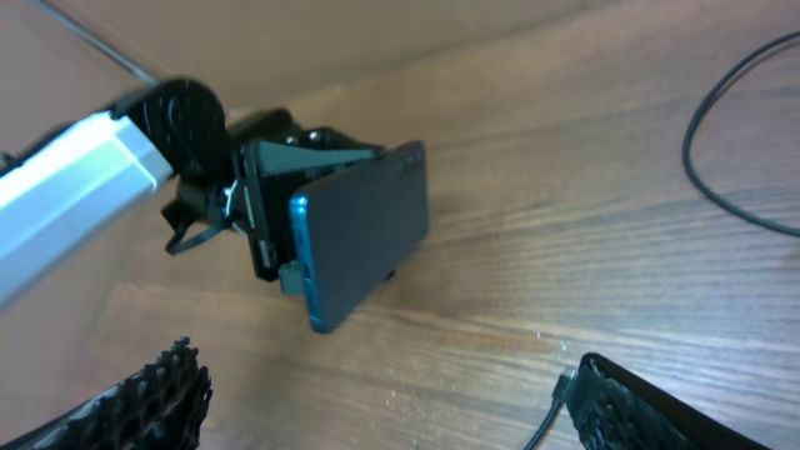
Horizontally, the phone located at (359, 210) is offset from the gripper to the left.
To be level with the phone located at (359, 210), the gripper must still advance 14.4 centimetres.
